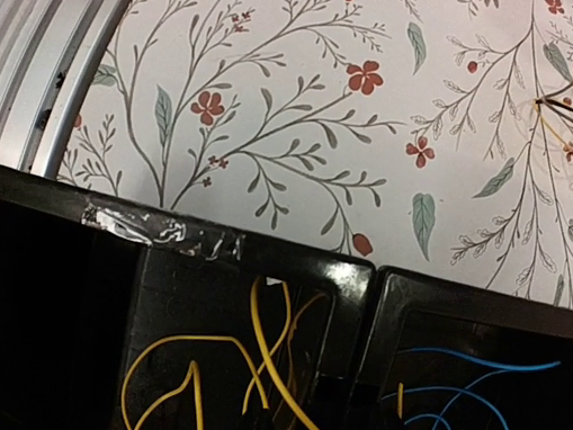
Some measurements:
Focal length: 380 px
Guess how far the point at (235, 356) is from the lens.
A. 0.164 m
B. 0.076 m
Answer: A.
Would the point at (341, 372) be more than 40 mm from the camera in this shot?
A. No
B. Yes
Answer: B.
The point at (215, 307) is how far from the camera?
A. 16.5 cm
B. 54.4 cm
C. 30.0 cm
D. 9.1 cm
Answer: A.
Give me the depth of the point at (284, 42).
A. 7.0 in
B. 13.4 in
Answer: A.
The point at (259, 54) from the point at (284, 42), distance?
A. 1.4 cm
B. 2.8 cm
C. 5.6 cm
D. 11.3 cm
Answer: A.
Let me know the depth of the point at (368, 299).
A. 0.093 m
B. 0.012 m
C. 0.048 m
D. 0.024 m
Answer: A.
